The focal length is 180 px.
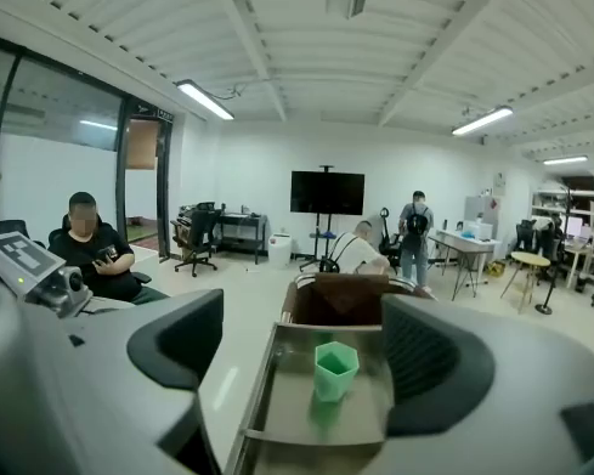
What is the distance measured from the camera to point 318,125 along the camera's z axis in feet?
9.60

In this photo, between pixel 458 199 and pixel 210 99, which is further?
pixel 458 199

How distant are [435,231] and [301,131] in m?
3.21

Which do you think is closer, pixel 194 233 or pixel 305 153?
pixel 194 233

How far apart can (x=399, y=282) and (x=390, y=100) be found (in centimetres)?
286.2

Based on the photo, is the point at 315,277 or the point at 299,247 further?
the point at 299,247

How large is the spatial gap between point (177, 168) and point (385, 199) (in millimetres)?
3742

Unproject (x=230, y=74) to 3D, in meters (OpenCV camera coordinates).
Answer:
(-0.925, -2.136, 1.775)

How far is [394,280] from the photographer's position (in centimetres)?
62.7

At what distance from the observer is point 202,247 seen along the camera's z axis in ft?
8.54

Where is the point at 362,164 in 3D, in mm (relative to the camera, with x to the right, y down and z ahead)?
(1193, -1292, 2996)

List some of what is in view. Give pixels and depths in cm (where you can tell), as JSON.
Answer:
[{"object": "green hexagonal plastic cup", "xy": [334, 369]}, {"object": "brown bin", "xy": [350, 298], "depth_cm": 66.1}, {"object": "stainless-steel cart", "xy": [289, 395]}]

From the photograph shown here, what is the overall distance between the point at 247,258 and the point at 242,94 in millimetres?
2880

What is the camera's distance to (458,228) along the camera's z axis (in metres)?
2.71

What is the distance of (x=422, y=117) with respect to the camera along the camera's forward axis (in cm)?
237.2

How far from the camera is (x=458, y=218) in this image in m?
2.91

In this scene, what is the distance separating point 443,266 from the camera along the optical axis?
2908mm

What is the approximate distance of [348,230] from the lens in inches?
125.58
